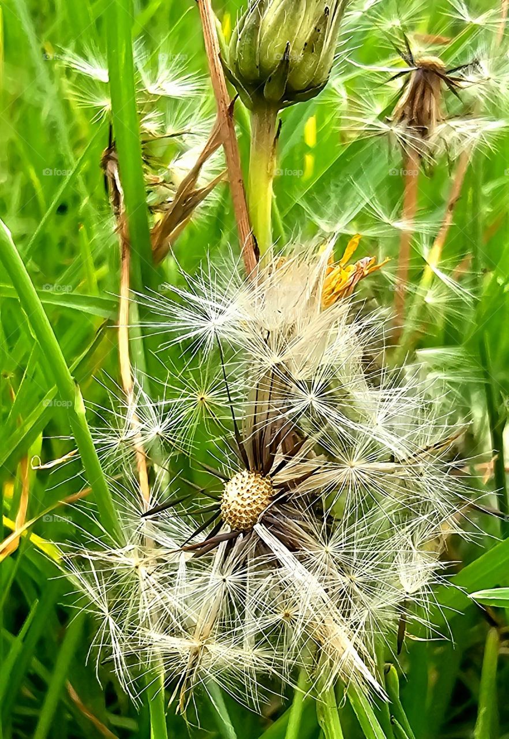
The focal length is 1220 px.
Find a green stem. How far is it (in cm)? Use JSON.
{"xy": [261, 174], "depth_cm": 12.5}
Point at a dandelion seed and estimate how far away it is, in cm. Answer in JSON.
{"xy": [279, 493], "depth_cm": 11.9}
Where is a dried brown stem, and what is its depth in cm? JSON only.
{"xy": [126, 308], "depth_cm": 13.6}
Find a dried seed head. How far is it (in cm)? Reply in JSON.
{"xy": [422, 97], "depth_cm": 14.9}
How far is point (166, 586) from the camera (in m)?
0.126
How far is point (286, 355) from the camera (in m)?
0.121
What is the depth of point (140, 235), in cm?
13.7
